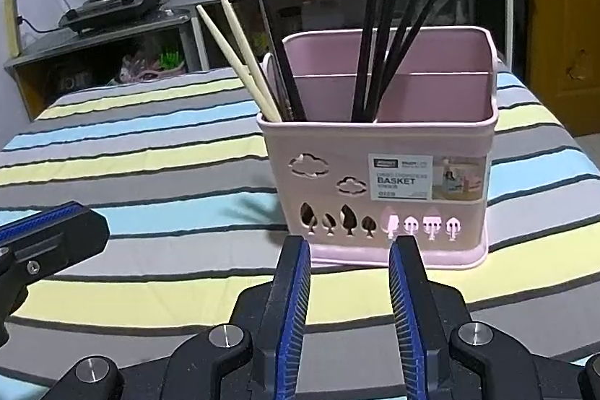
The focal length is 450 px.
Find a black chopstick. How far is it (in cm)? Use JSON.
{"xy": [290, 102], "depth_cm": 29.8}
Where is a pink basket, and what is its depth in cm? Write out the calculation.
Location: (354, 187)
Opposite edges: (265, 140), (491, 148)
Span in the image = sqrt((491 - 265)^2 + (148 - 140)^2) = 226 px
Real span: about 13.7 cm
Depth = focal length * real span / span in the image = 450 * 13.7 / 226 = 27.3 cm
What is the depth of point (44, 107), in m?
1.403
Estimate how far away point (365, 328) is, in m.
0.252
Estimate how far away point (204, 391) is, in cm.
6.4
